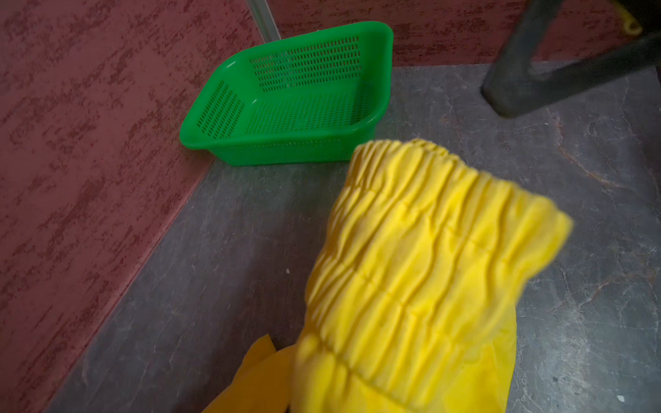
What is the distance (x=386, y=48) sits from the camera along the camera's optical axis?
37.6cm

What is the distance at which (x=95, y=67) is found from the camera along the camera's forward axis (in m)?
0.339

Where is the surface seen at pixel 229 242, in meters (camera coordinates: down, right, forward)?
(0.057, -0.173, 0.399)

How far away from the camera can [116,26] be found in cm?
35.2

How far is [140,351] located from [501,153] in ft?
1.963

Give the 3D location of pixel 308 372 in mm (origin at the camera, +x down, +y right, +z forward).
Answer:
(46, -7, 70)

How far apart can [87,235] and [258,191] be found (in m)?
0.270

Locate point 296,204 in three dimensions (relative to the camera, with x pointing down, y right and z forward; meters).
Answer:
(-0.004, -0.058, 0.399)

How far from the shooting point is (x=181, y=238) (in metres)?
0.433

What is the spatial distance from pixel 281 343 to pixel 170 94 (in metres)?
0.454

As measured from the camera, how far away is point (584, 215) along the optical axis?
277 millimetres

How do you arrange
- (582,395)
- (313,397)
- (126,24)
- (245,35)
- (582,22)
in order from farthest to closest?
(245,35)
(582,22)
(126,24)
(582,395)
(313,397)

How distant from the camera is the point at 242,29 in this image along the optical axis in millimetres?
552

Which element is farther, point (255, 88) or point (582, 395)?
point (255, 88)

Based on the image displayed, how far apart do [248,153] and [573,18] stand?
59.4 cm

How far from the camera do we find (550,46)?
16.80 inches

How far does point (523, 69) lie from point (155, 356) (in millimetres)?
477

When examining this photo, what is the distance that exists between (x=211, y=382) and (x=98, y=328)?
252mm

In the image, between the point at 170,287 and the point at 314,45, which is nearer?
the point at 170,287

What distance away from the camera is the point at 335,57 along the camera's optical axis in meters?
0.479

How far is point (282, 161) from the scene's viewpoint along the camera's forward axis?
1.427ft

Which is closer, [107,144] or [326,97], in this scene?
[107,144]

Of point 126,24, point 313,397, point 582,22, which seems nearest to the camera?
point 313,397
